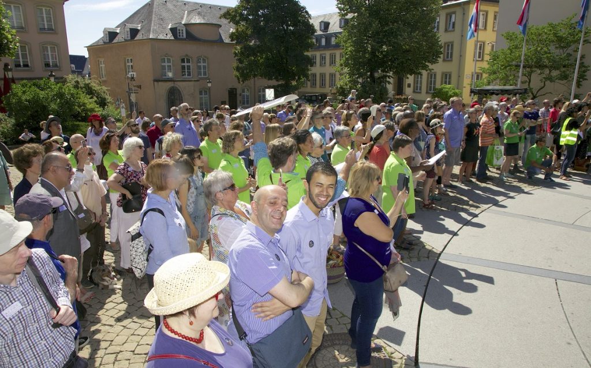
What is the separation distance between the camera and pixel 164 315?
1.87 metres

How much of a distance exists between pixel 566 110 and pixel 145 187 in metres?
12.3

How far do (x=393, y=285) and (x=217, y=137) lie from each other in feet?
14.4

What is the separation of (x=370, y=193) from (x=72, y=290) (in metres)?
2.53

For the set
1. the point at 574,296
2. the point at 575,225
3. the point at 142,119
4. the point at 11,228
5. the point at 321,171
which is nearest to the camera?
the point at 11,228

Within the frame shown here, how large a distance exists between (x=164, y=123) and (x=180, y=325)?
7.96 m

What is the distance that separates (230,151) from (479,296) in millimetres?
3897

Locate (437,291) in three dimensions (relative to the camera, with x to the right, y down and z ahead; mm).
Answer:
(1913, 1449, 5066)

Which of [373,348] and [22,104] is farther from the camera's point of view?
[22,104]

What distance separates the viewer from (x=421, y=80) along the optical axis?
4172cm

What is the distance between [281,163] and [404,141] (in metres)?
1.94

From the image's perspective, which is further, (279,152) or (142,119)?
(142,119)

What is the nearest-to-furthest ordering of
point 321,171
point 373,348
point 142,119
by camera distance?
point 321,171
point 373,348
point 142,119

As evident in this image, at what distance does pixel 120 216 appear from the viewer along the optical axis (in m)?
5.45

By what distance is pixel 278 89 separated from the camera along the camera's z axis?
122 ft

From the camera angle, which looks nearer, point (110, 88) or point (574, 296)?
point (574, 296)

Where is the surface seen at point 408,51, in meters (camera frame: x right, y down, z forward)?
(8.86, -10.37, 29.33)

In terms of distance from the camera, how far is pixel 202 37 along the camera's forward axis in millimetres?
39125

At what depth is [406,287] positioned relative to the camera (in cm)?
518

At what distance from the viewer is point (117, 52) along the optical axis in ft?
128

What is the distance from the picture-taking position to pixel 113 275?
548 cm

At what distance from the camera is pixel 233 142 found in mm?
5254

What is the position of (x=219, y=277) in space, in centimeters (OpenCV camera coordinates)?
(-40, 49, 197)
